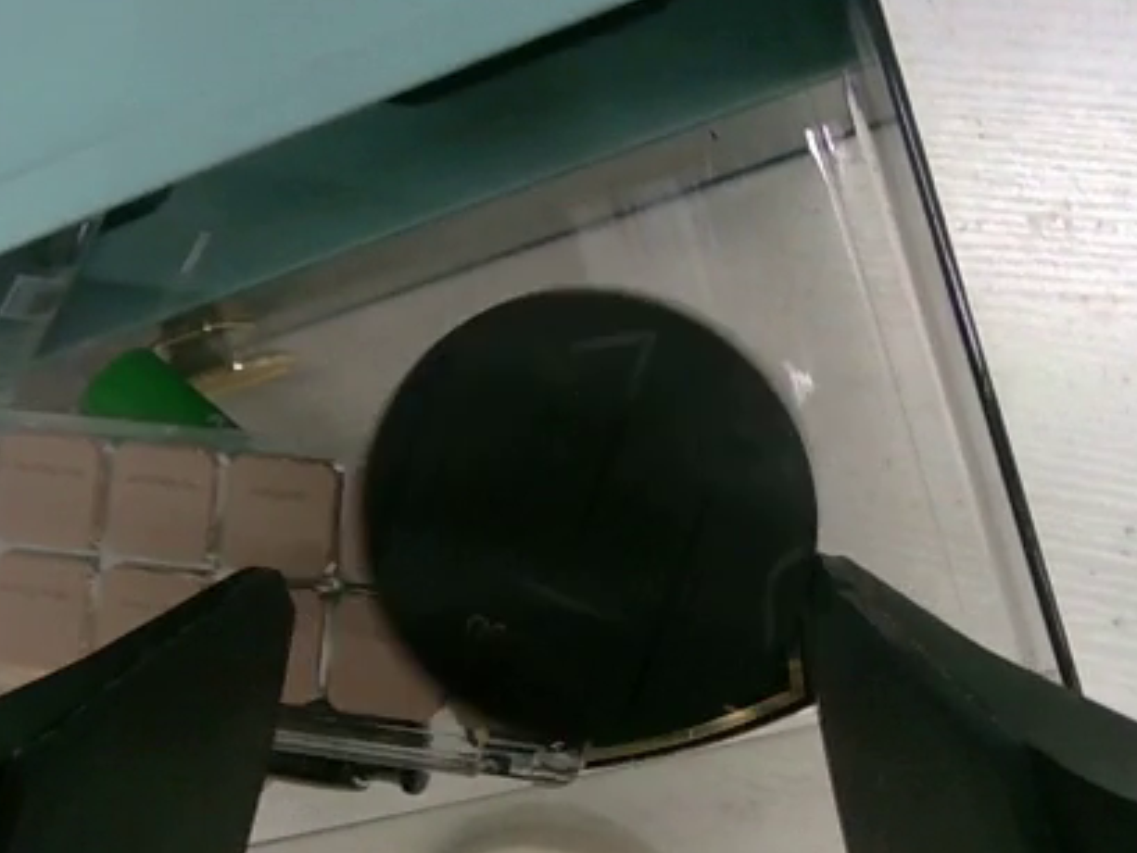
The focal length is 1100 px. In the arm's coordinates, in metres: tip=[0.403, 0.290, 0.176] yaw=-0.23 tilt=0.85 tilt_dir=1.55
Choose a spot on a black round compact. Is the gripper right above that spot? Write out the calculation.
Black round compact: at (596, 509)
Where the gripper would land: (567, 572)
Offset right in the picture ≈ 0.005 m
Offset up in the picture ≈ 0.009 m
Picture right, in the arm's axes = (cos(yaw), sin(yaw)) = (cos(-0.23), sin(-0.23)) = (0.974, -0.228)
Picture up, in the arm's axes = (-sin(yaw), cos(yaw)) = (0.228, 0.974)
Move = offset right × picture right + offset up × picture up = 0.005 × (0.974, -0.228) + 0.009 × (0.228, 0.974) = (0.007, 0.008) m
Target = tip + move = (0.403, 0.290) + (0.007, 0.008) = (0.410, 0.298) m
Distance to move = √(0.007² + 0.008²) = 0.011 m
Lined up (within 0.02 m)? 0.011 < 0.02, so yes
